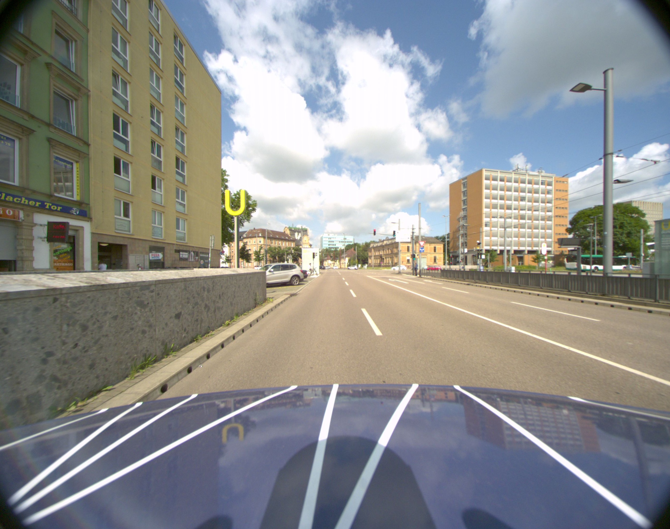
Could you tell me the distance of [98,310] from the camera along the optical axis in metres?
2.71

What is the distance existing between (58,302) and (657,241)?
1085 inches

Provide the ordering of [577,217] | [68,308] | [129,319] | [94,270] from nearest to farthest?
[68,308]
[129,319]
[94,270]
[577,217]

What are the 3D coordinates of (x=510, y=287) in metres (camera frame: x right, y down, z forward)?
(10.50, 1.20, 14.16)

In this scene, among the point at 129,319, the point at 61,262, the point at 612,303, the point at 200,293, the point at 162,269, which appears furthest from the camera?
the point at 162,269

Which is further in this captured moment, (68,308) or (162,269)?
(162,269)

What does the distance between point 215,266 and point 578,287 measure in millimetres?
30026

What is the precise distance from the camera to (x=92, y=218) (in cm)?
1343

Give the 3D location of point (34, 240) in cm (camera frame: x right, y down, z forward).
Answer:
(-1403, -124, 1093)

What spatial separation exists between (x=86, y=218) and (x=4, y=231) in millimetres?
3291

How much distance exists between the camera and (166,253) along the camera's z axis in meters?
19.5

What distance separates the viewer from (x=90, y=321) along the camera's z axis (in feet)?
8.58

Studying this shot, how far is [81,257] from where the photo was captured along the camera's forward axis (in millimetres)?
12973

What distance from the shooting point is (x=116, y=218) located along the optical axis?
15.0m

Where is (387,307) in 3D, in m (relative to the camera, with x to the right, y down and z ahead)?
(1.89, 1.50, 8.74)

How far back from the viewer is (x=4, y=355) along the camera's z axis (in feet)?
6.33

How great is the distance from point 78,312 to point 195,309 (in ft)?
6.87

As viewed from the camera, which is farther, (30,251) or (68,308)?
(30,251)

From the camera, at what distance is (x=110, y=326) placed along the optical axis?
9.36 feet

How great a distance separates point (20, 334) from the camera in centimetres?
203

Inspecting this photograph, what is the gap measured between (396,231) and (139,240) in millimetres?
29027

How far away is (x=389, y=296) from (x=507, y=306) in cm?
461

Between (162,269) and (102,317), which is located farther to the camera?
(162,269)
